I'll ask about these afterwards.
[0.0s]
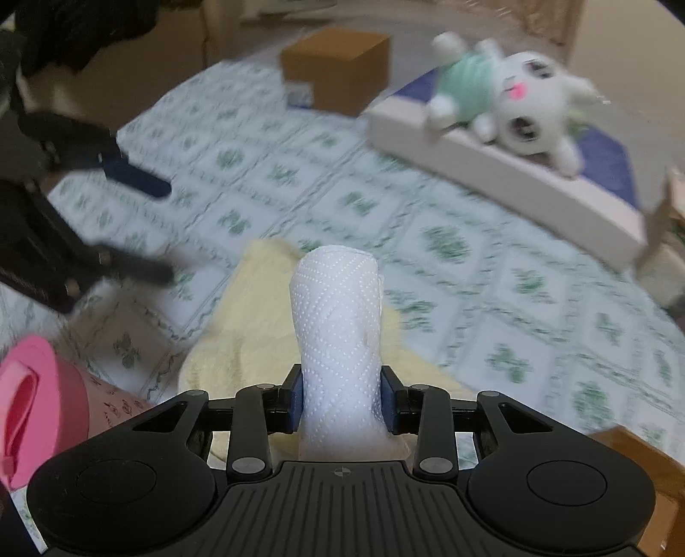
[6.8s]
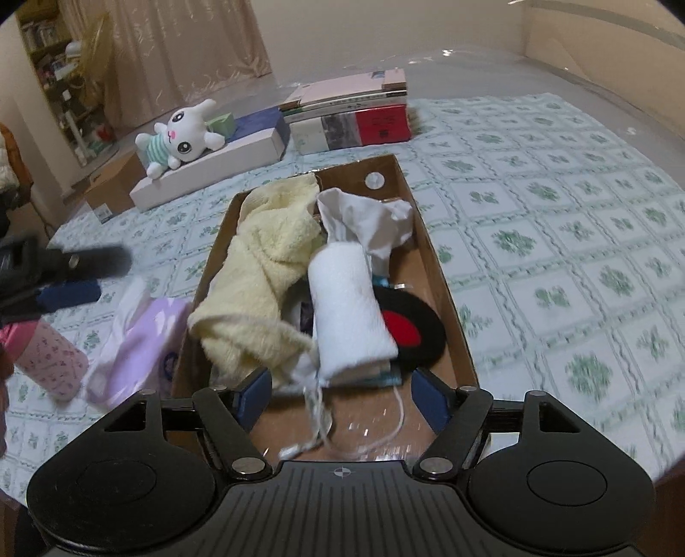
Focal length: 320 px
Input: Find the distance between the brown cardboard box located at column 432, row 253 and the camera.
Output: Somewhere near 244 millimeters.
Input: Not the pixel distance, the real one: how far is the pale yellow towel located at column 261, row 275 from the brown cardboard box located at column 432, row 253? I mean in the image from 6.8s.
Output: About 135 millimeters.
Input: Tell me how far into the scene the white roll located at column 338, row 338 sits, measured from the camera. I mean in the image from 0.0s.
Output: Approximately 124 millimeters.
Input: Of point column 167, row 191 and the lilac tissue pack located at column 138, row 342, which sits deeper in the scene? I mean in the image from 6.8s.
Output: My answer is point column 167, row 191.
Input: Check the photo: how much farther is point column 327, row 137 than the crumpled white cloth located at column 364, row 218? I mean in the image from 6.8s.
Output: Around 266 millimeters, I think.
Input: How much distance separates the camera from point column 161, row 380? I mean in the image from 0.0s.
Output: It's about 239 millimeters away.
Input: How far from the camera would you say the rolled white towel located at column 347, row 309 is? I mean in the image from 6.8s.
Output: Close to 241 millimeters.
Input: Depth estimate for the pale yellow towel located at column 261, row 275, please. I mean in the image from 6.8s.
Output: Depth: 244 millimeters.
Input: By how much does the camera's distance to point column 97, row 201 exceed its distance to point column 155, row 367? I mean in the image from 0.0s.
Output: Estimated 116 millimeters.
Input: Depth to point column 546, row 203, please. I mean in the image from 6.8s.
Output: Point column 546, row 203 sits about 353 millimeters away.
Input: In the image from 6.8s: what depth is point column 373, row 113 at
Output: Maybe 498 millimeters.
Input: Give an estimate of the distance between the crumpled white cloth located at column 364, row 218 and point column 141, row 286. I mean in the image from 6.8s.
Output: Roughly 232 millimeters in a straight line.
